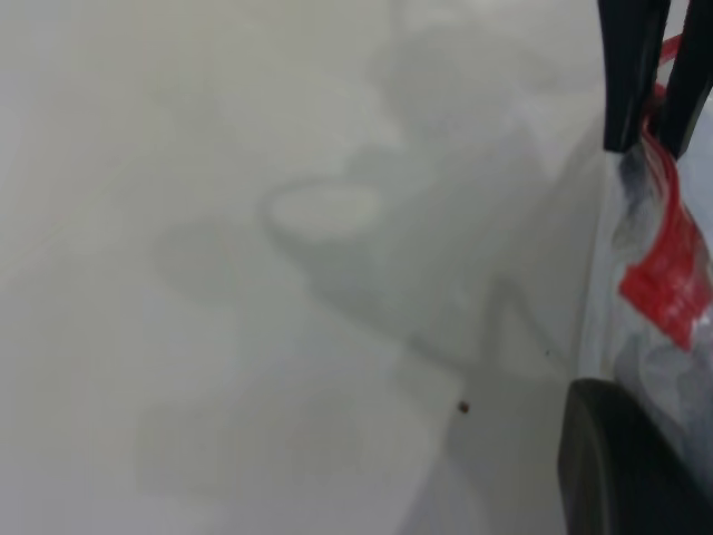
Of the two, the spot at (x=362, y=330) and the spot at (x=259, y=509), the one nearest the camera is the spot at (x=259, y=509).
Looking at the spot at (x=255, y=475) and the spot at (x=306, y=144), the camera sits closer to the spot at (x=255, y=475).
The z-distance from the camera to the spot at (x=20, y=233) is 283 mm.
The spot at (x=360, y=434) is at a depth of 249 mm.
